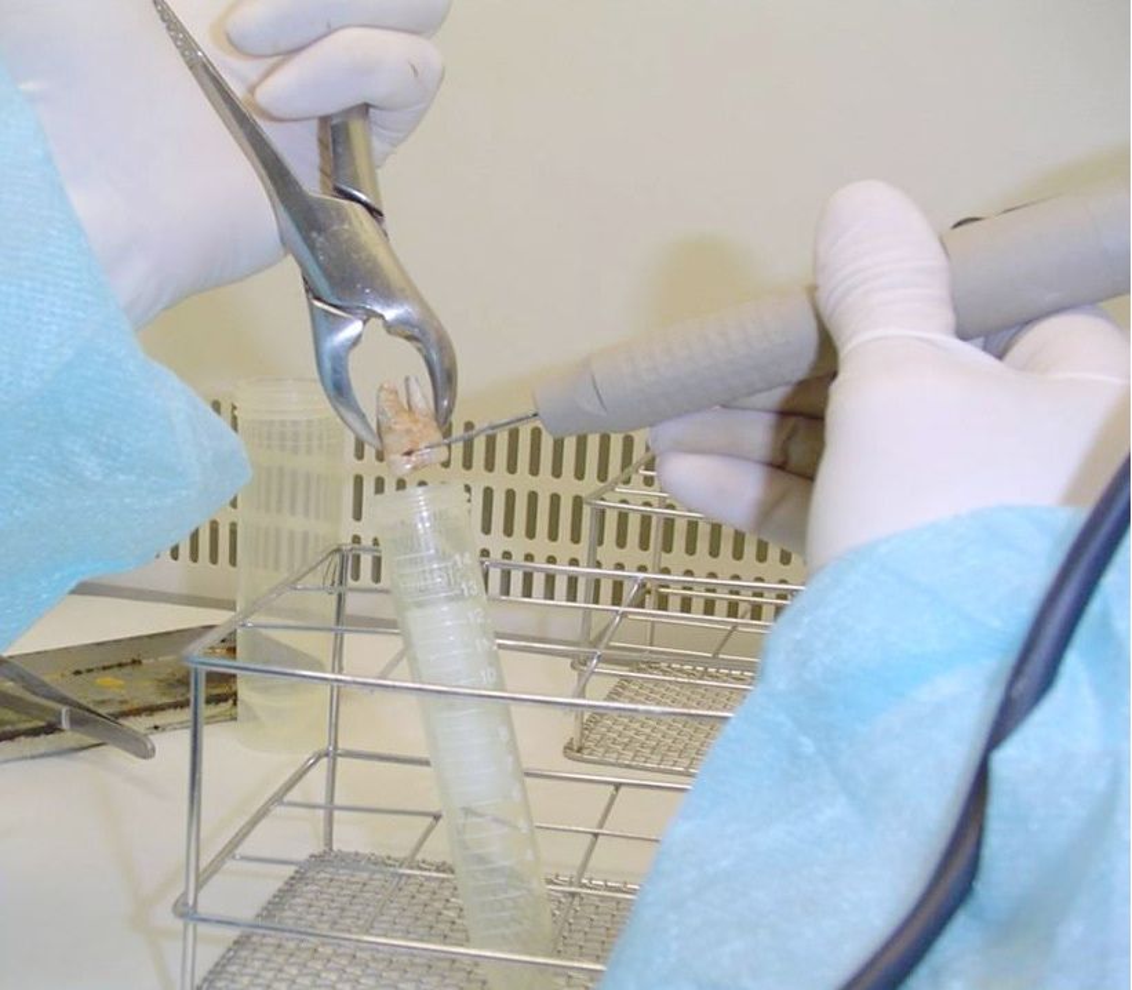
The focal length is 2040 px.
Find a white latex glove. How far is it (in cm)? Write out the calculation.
Pixel: (909, 401)
Edge pixels: (661, 459), (1128, 352)
Size in the image = √((1128 - 661)² + (459 - 352)²) = 479 px
Actual size ≈ 8.8 cm
Depth = focal length × actual size / size in the image = 2040 × 8.8 / 479 = 37.5 cm
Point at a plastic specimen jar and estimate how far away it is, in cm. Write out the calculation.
Pixel: (283, 549)
Edge pixels: (280, 748), (288, 381)
Size in the image = √((288 - 280)² + (748 - 381)²) = 367 px
Actual size ≈ 10.6 cm
Depth = focal length × actual size / size in the image = 2040 × 10.6 / 367 = 58.9 cm
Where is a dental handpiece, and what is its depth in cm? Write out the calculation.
Pixel: (800, 344)
Edge pixels: (452, 437), (1125, 233)
Size in the image = √((1125 - 452)² + (437 - 233)²) = 703 px
Actual size ≈ 14.3 cm
Depth = focal length × actual size / size in the image = 2040 × 14.3 / 703 = 41.5 cm
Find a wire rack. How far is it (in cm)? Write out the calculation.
Pixel: (679, 636)
Edge pixels: (651, 459), (662, 771)
Size in the image = √((662 - 651)² + (771 - 459)²) = 312 px
Actual size ≈ 9.4 cm
Depth = focal length × actual size / size in the image = 2040 × 9.4 / 312 = 61.5 cm
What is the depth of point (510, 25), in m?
0.638
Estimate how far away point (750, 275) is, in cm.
63.6
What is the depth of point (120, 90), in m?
0.479
